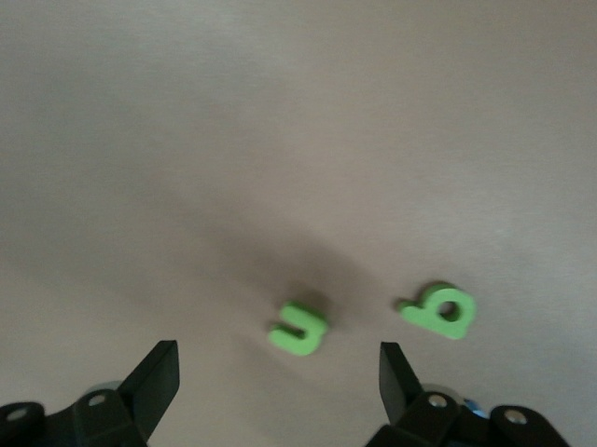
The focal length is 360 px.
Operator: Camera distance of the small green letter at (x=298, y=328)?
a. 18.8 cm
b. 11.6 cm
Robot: a
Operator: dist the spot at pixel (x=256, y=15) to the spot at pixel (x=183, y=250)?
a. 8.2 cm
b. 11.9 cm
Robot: b
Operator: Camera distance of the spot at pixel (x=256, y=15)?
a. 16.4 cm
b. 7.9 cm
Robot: a
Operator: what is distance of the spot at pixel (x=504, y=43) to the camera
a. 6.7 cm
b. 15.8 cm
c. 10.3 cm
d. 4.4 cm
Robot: b
